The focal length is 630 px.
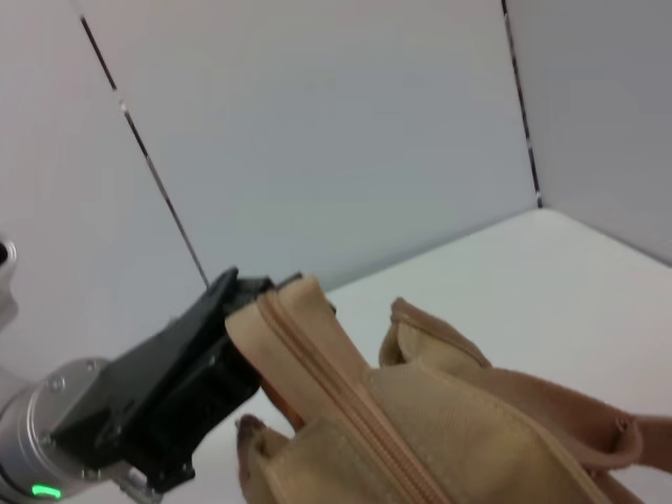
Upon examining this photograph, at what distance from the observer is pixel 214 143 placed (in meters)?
0.660

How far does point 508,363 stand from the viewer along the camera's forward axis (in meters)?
0.533

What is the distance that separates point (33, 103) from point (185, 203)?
0.168 m

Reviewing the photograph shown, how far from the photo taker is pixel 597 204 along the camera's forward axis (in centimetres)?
66.7

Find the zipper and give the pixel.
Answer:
[336,394]

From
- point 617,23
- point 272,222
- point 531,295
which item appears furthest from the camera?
point 272,222

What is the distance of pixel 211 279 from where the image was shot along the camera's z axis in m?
0.717

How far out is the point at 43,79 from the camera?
0.600 meters

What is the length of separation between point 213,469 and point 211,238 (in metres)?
0.263

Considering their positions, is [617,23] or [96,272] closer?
[617,23]

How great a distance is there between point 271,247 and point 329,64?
0.685 ft

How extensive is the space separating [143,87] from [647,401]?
51.8 cm

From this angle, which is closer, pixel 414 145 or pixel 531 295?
pixel 531 295

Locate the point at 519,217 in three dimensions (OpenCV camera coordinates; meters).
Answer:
(0.210, -0.043, 0.762)

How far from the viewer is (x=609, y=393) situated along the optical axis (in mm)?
473

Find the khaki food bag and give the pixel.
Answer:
[453,442]

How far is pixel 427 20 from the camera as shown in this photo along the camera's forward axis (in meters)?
0.668

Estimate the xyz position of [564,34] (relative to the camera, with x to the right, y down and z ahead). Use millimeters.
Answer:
(210, -208, 608)

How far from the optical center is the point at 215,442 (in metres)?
0.554
